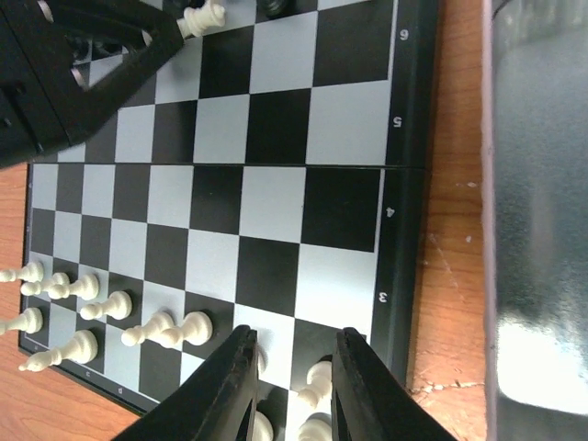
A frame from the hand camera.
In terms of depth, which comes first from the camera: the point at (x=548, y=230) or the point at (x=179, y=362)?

Should be the point at (x=548, y=230).

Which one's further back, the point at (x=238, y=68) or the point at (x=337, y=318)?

The point at (x=238, y=68) is further away.

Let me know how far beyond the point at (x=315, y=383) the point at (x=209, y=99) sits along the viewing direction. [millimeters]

Depth difference is 40 millimetres.

